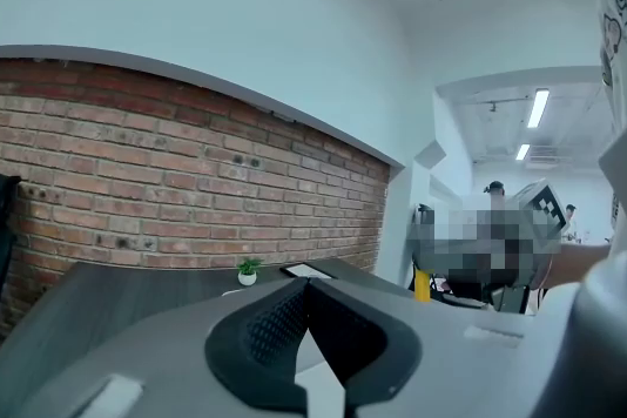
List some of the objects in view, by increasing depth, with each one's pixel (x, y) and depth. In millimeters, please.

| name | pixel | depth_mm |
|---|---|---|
| small green potted plant | [247, 269] | 557 |
| black framed tablet | [303, 269] | 752 |

